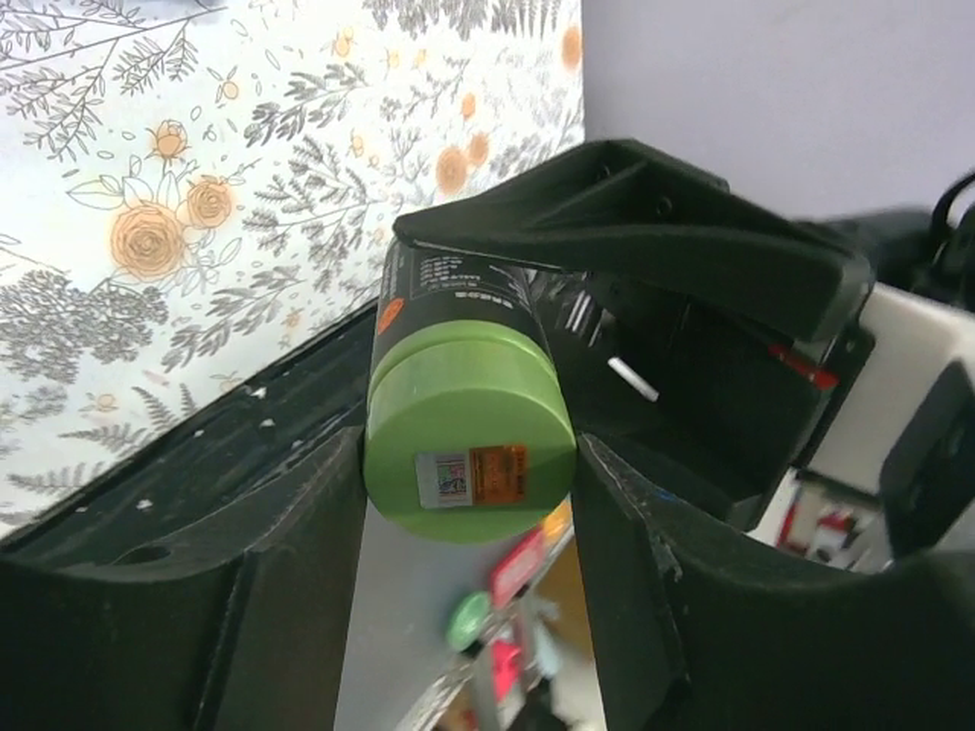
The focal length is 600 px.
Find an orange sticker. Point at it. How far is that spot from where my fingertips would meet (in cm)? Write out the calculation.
Where the fingertips would meet: at (470, 443), depth ≈ 14.9 cm
Orange sticker: at (498, 468), depth ≈ 13.5 cm
Forward = object depth - fingertip depth = 13.5 - 14.9 = -1.4 cm
Right of the fingertips ≈ 0.7 cm
Down from the fingertips ≈ 0.4 cm
Total distance = sqrt(forward^2 + right^2 + down^2) = sqrt((-1.4)^2 + 0.7^2 + 0.4^2) = 1.6 cm
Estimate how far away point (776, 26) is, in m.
0.542
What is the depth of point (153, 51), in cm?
29.9
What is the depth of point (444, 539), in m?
0.145
